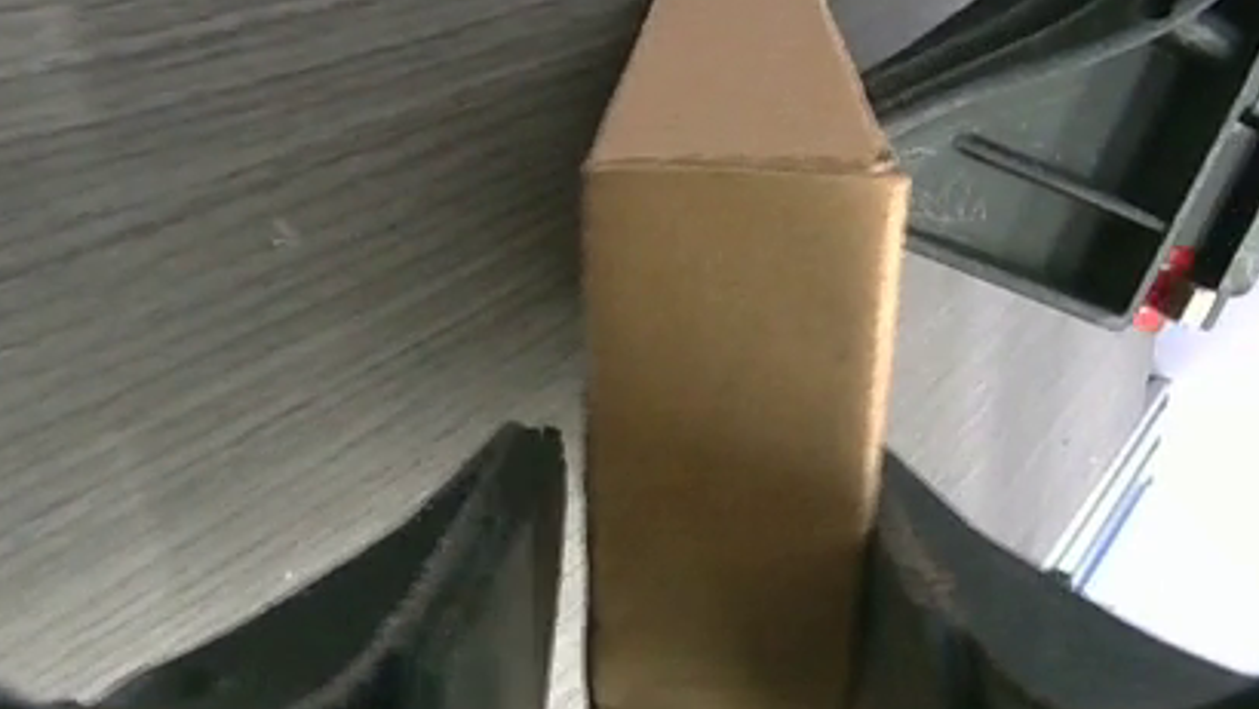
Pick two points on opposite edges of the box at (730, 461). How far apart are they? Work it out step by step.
True span ≈ 2.6 cm
Edges: (588, 461), (876, 461)
Span in pixels = 876 − 588 = 288 px
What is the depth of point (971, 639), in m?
0.08
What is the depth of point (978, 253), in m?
0.25
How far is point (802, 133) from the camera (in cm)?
10.6
